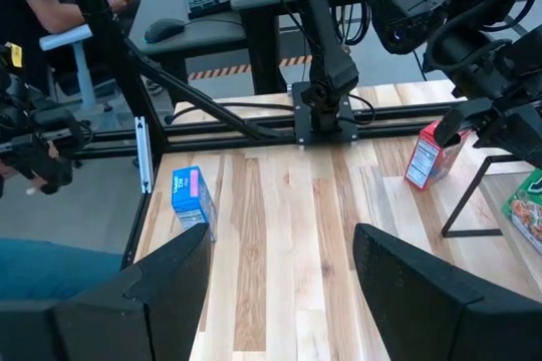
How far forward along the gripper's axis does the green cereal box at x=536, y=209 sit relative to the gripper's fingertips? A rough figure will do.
22 cm
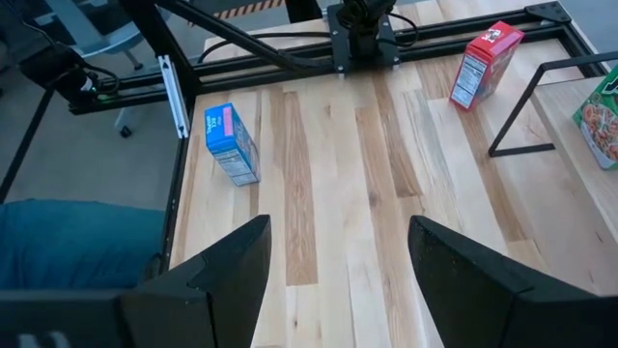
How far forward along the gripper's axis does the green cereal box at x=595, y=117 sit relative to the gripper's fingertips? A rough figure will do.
22 cm
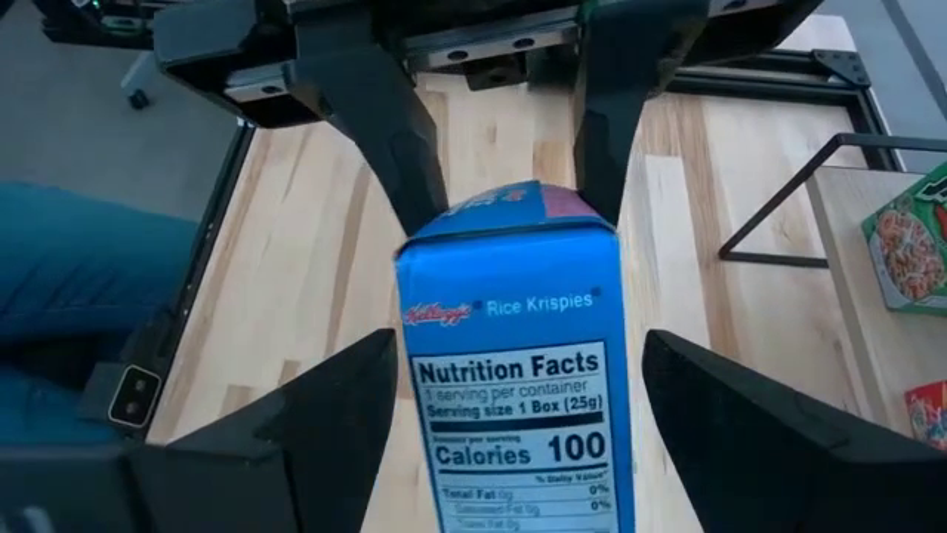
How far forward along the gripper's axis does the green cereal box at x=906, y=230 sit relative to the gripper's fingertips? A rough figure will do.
21 cm
